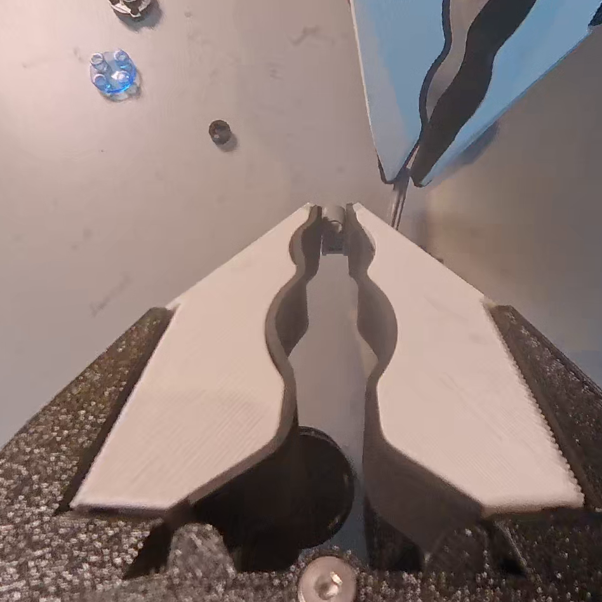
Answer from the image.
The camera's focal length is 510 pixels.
- Compute the depth of the point at column 330, row 47 in camera coordinates. In inches, please.
- 7 inches
- Compute the depth of the point at column 256, row 357 in camera coordinates. In inches, please.
- 3 inches
- Compute the depth of the point at column 169, row 528 in camera coordinates. In inches, please.
- 3 inches
- Compute the depth of the point at column 113, row 11 in camera coordinates. In inches, please.
- 7 inches
- Compute the depth of the point at column 225, row 256 in camera coordinates. In inches, please.
- 7 inches
- Compute the depth of the point at column 456, row 449 in camera coordinates. In inches, please.
- 3 inches
